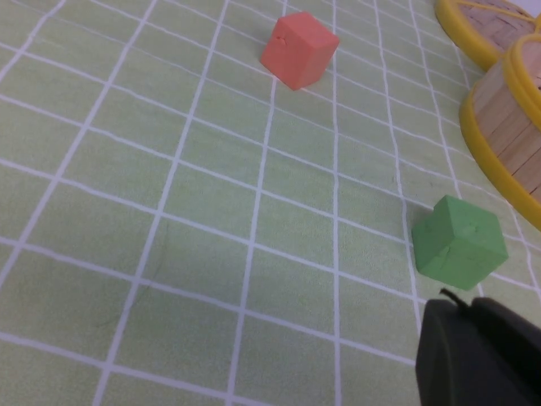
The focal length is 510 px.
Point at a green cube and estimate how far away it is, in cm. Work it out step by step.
Location: (458, 241)
Edge pixels: (414, 225), (503, 262)
Span in the image = sqrt((503 - 414)^2 + (262 - 225)^2) = 96 px
Actual span: about 5.4 cm
Distance from the camera = focal length * actual span / span in the image = 510 * 5.4 / 96 = 28.7 cm
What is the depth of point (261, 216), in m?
0.273
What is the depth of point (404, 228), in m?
0.316
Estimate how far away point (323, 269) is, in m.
0.266
